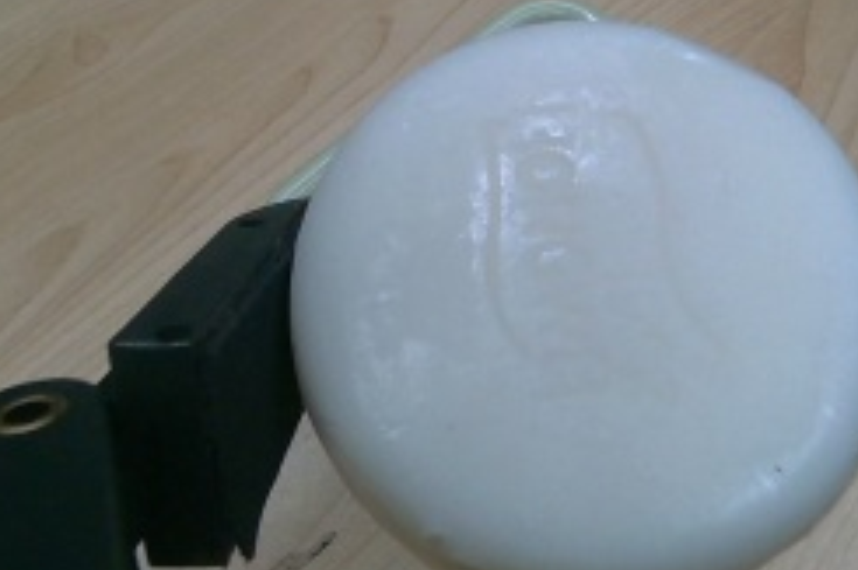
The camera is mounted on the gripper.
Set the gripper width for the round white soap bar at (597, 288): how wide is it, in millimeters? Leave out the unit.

61

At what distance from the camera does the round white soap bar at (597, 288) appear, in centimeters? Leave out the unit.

7.3

